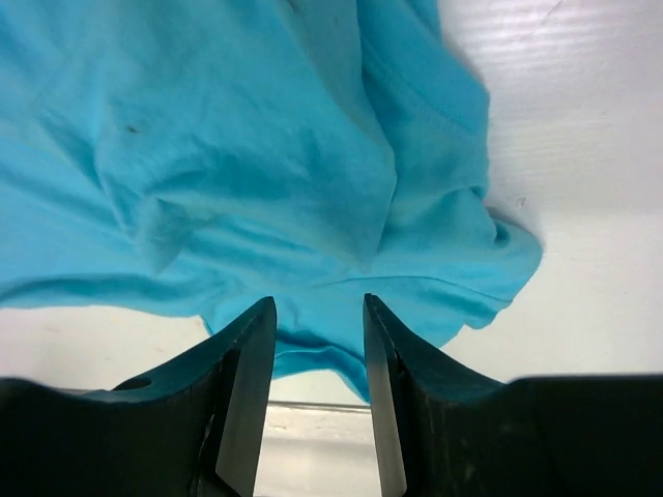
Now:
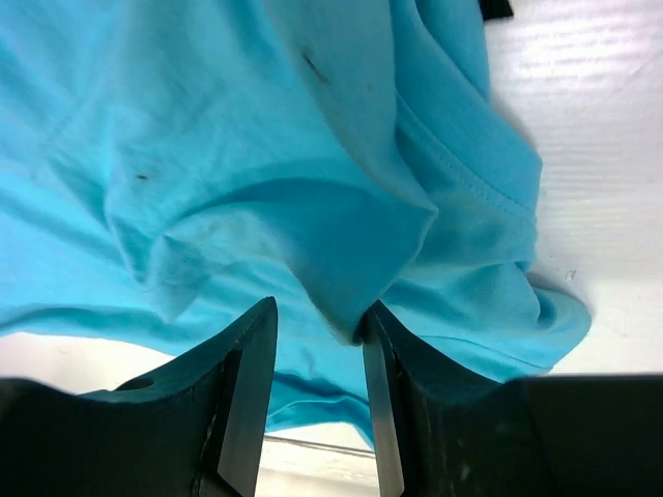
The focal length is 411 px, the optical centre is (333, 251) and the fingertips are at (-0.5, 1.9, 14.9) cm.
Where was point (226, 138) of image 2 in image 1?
[210, 89]
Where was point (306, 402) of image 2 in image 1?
[291, 352]
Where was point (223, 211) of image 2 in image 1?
[208, 166]
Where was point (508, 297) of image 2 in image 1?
[464, 219]
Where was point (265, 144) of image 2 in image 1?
[247, 93]
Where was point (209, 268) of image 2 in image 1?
[195, 223]
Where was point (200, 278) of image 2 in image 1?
[186, 233]
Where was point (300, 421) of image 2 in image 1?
[287, 371]
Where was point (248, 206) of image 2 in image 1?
[231, 158]
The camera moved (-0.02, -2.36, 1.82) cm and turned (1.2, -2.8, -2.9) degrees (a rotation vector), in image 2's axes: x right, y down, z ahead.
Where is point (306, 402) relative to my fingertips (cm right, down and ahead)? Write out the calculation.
Match in image 1: (291, 352)
Lens distortion: small
With the camera's turn undone = (291, 352) rotated by (-1.2, 2.8, 2.9) degrees = (306, 359)
Shift in y = 359 - 402 = -43 px
Pixels from centre = 359 - 251 = 108 px
Depth = (focal length * move down - pixels from centre * move ahead) / shift = (411 * (-2.36) - 108 * 1.82) / (-43) = (-969.96 - 196.56) / (-43) = -1166.52 / (-43) = 27.1 cm
Right of the camera = (x - centre x) * depth / focal length = (306 - 333) * 27.1 / 411 = -1.8 cm
Down from the camera = (y - centre y) * depth / focal length = (402 - 251) * 27.1 / 411 = 10.0 cm
Offset = (right, down, depth) - fingertips = (-1.8, 10.0, 27.1) - (-0.5, 1.9, 14.9) = (-1.3, 8.1, 12.2) cm
Between the fingers? no
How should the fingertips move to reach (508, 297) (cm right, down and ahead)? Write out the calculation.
Match in image 1: (464, 219)
Lens distortion: small
With the camera's turn undone = (464, 219) rotated by (-1.2, 2.8, 2.9) degrees = (488, 234)
Shift in y = 234 - 297 = -63 px
Pixels from centre = 234 - 251 = -17 px
Depth = (focal length * move down - pixels from centre * move ahead) / shift = (411 * (-2.36) - (-17) * 1.82) / (-63) = (-969.96 - (-30.94)) / (-63) = -939.02 / (-63) = 14.9 cm
Right of the camera = (x - centre x) * depth / focal length = (508 - 333) * 14.9 / 411 = 6.3 cm
Down from the camera = (y - centre y) * depth / focal length = (297 - 251) * 14.9 / 411 = 1.7 cm
Offset = (right, down, depth) - fingertips = (6.3, 1.7, 14.9) - (-0.5, 1.9, 14.9) = (6.8, -0.2, 0.0) cm
Between the fingers? no
